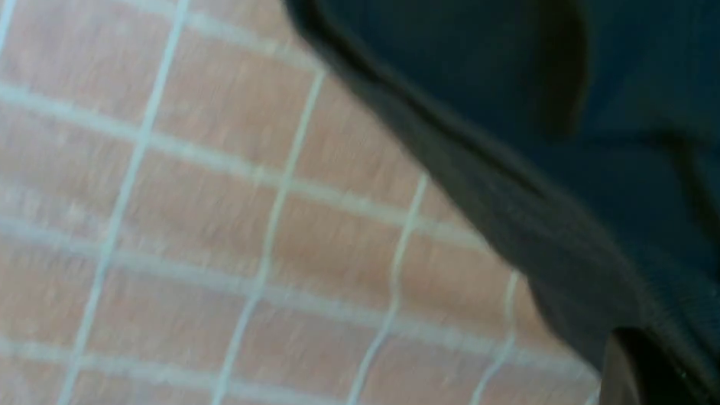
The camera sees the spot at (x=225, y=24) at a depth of 9.7 inches.
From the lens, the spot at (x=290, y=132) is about 10.0 inches away.
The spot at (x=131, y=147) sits 9.7 inches from the camera.
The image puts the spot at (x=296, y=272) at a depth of 10.3 inches.
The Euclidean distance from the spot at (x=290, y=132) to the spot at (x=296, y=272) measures 2.1 inches.
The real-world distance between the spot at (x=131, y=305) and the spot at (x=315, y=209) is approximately 2.9 inches.
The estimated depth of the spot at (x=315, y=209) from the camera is 10.3 inches.
